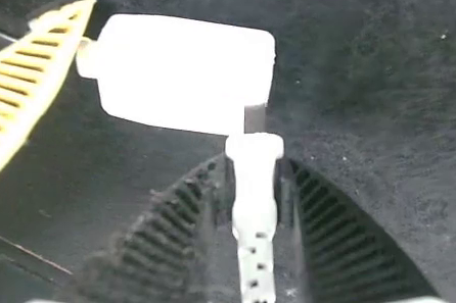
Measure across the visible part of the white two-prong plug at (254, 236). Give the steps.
True span ≈ 4.4 cm
Edges: (254, 133), (254, 302)
Span in the image = 302 - 133 = 169 px
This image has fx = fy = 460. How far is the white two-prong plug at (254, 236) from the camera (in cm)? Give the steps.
Distance from the camera = focal length * true span / span in the image = 460 * 4.4 / 169 = 12.0 cm
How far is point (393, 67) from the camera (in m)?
0.143
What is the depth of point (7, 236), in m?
0.222
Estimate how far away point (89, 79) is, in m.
0.157
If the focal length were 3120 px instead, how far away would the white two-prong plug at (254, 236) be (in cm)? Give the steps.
Distance from the camera = focal length * true span / span in the image = 3120 * 4.4 / 169 = 81.2 cm
